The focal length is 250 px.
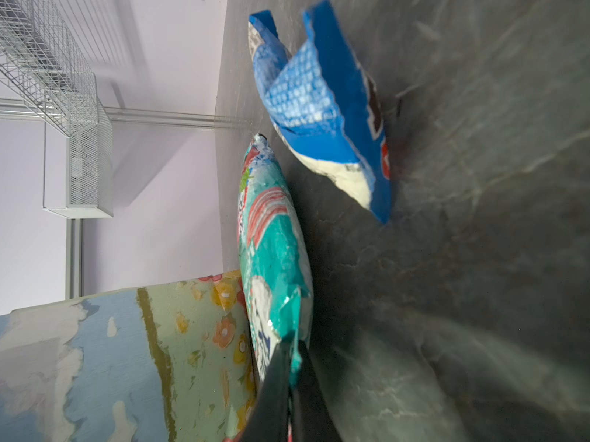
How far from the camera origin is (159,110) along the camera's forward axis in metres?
0.74

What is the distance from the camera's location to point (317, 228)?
14.4cm

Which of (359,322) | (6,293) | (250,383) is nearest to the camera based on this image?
(359,322)

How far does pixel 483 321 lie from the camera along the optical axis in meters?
0.06

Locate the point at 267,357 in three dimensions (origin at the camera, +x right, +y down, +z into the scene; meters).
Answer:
(-0.013, 0.059, 0.116)

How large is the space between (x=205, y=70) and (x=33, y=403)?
62.1 centimetres

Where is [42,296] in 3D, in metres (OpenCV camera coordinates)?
(-0.650, 0.181, 0.620)

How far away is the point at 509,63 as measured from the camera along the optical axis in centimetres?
5.4

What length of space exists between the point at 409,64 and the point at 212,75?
0.65 meters

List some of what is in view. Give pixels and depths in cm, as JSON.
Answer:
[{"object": "blue packet", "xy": [314, 107], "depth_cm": 6.8}]

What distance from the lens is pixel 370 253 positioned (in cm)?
10.2

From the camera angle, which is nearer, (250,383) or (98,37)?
(250,383)

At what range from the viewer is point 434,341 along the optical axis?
77 millimetres

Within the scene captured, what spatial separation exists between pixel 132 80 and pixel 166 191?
285 mm

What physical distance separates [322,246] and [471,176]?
85 millimetres

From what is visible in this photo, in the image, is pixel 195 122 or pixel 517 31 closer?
pixel 517 31

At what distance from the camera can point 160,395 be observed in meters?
0.24

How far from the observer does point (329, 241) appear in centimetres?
13.1
